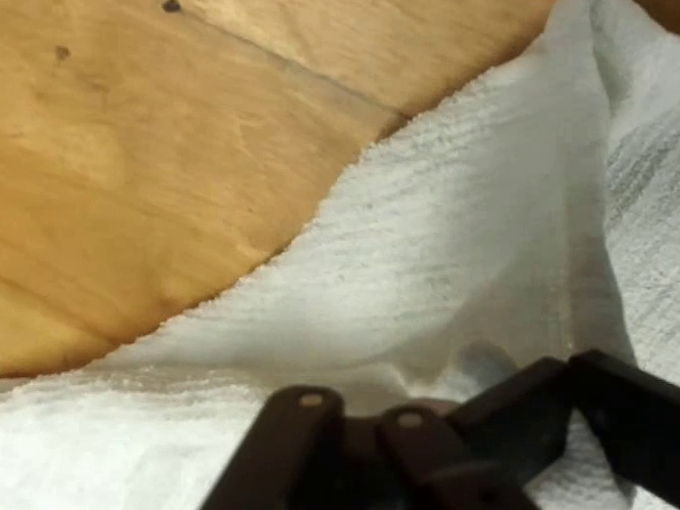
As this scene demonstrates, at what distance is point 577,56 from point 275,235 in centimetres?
13.1

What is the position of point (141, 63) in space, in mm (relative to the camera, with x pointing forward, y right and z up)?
(266, -69, 67)

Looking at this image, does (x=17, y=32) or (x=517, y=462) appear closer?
(x=517, y=462)

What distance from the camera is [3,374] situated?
0.355 metres

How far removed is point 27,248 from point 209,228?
0.083 meters

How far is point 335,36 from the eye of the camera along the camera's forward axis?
243mm

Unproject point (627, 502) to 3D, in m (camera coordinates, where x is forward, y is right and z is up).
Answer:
(0.128, 0.054, -0.047)

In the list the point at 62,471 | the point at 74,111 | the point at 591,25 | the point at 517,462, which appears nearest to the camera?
the point at 517,462

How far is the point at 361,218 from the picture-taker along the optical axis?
0.266 meters

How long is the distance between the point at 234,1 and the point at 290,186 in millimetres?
66

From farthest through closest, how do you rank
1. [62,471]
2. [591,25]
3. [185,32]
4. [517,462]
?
[62,471], [185,32], [591,25], [517,462]

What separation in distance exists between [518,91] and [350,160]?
0.066 meters

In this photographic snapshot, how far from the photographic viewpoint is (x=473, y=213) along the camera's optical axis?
245 millimetres

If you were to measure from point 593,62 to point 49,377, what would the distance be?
273 mm

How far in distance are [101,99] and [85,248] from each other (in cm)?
6.6

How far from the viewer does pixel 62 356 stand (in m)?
0.341

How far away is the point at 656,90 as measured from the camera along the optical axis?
0.216 meters

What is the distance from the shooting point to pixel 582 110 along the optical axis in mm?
217

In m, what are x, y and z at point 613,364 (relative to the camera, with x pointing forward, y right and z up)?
(0.142, 0.056, -0.023)

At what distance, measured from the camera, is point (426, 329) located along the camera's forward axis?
0.883ft

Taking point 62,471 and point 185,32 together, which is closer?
point 185,32

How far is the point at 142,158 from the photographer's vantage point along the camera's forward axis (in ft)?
0.931

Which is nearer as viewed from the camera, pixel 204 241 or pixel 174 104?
pixel 174 104
